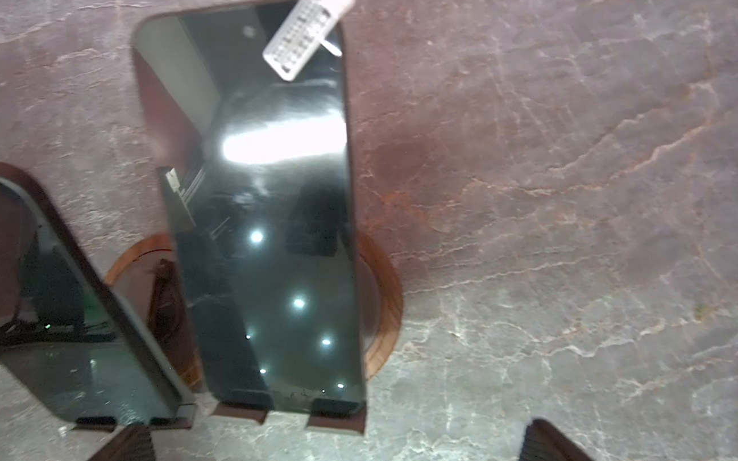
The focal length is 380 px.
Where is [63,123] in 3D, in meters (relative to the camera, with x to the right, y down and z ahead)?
(-0.233, -0.076, 0.269)

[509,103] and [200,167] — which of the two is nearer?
[200,167]

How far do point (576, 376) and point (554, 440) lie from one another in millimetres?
142

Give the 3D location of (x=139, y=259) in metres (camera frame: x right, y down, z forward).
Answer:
(-0.148, 0.017, 0.234)

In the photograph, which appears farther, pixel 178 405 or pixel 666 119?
pixel 666 119

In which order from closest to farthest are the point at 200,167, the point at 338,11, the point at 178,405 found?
1. the point at 338,11
2. the point at 200,167
3. the point at 178,405

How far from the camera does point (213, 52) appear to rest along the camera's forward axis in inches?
4.53

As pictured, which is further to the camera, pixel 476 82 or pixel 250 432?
pixel 476 82

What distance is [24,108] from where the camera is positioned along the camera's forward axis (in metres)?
0.28

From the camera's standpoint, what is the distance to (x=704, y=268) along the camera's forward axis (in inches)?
8.51

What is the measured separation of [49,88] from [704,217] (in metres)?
0.44

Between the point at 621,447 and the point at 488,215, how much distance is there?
124 millimetres

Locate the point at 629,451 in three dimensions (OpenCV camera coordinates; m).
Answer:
(0.125, 0.101, 0.201)

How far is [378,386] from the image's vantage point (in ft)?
0.70

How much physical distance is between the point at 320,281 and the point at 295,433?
4.56 inches

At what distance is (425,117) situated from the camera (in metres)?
0.24

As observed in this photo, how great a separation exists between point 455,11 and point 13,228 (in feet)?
0.86

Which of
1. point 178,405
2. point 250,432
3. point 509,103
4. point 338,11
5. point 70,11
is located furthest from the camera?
point 70,11

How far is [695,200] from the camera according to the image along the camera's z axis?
0.22 meters

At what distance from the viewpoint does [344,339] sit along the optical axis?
0.15m

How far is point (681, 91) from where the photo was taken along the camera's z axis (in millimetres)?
236

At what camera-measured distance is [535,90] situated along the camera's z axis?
9.58 inches

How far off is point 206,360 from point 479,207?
0.539 feet
